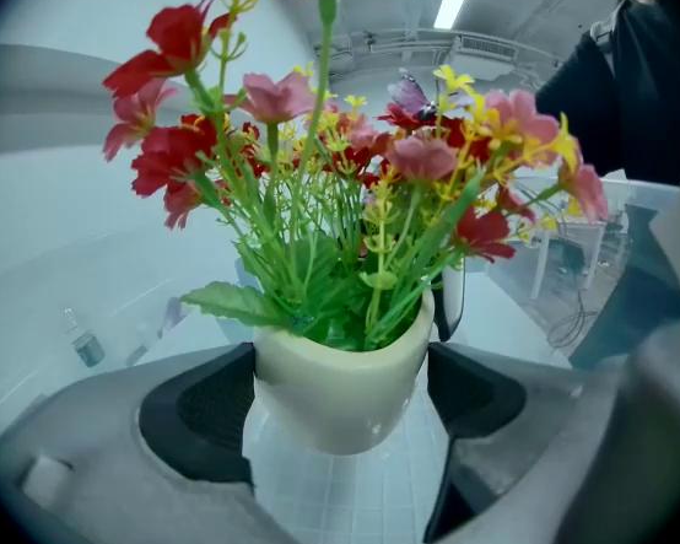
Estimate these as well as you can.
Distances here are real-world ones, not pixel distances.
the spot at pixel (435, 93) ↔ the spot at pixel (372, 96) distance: 0.99 m
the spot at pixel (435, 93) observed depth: 1.87 m
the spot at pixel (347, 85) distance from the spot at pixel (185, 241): 3.29 m
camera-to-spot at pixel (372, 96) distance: 2.13 m
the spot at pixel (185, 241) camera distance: 0.56 m
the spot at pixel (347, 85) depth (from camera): 2.10 m
